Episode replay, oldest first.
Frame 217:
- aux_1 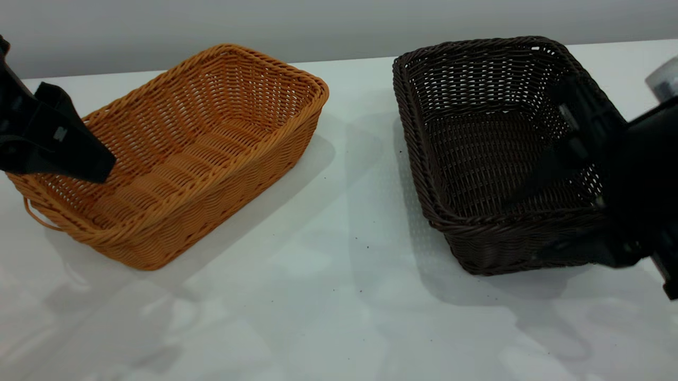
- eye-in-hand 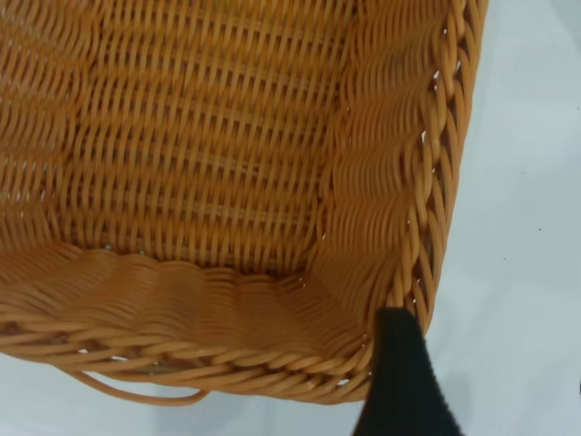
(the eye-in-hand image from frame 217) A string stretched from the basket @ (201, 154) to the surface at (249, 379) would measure 129 mm.
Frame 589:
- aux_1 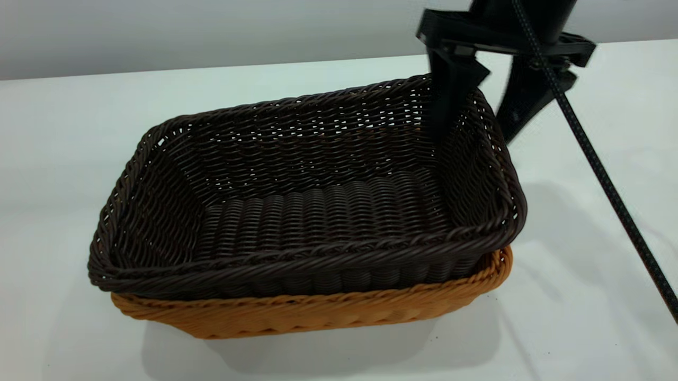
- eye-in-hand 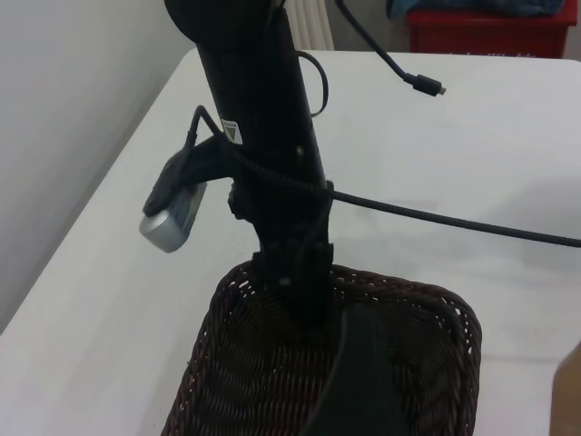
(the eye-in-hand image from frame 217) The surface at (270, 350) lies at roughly 188 mm from the camera.
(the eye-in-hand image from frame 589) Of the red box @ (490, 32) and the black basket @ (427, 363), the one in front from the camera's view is the black basket.
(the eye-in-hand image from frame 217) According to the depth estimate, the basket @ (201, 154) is 272 mm from the camera.
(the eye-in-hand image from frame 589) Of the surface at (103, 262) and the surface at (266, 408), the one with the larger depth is the surface at (103, 262).
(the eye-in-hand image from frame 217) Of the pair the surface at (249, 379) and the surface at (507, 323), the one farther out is the surface at (507, 323).
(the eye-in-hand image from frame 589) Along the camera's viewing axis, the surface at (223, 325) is 479 mm out.
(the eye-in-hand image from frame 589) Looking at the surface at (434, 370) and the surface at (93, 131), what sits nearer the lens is the surface at (434, 370).
